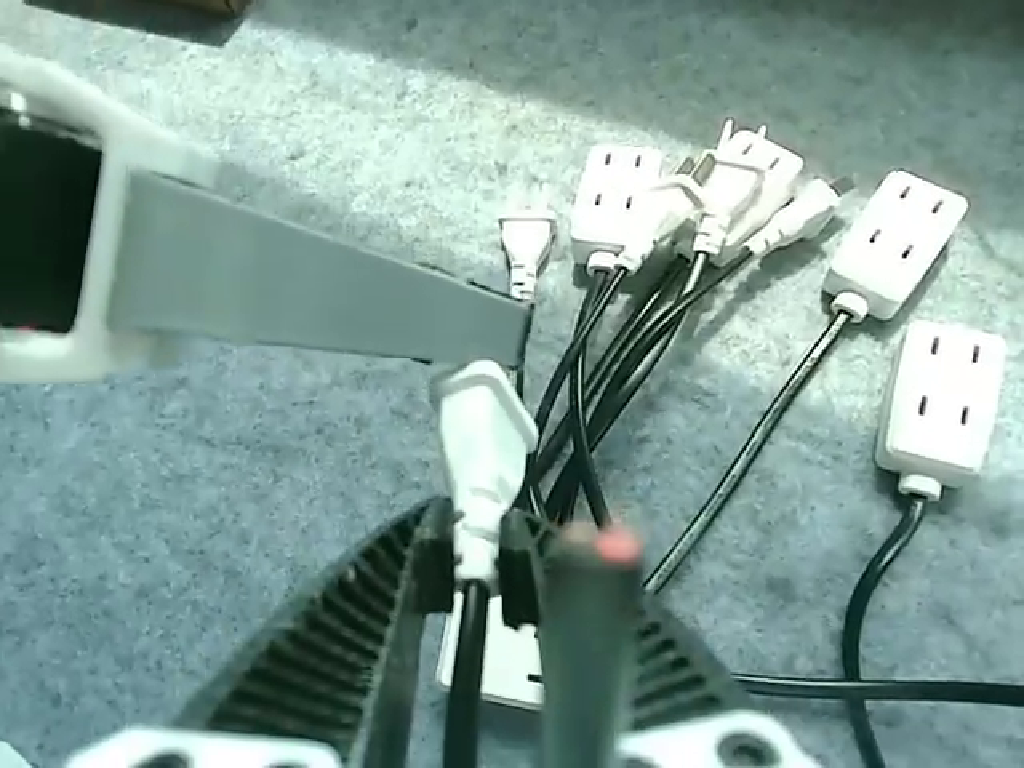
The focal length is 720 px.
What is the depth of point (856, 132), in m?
0.302
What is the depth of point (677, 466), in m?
0.250
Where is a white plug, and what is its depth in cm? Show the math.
Pixel: (940, 407)
Edge pixels: (918, 494), (960, 326)
Size in pixels = √((960 − 918)² + (494 − 326)²) = 173 px
True size ≈ 5.6 cm
Distance from the camera = focal length × true size ÷ size in pixels = 720 × 5.6 ÷ 173 = 23.3 cm
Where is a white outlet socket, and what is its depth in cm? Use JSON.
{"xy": [620, 175], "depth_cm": 28.4}
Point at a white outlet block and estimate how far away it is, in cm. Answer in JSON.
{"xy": [509, 684], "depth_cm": 21.3}
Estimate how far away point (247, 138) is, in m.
0.352
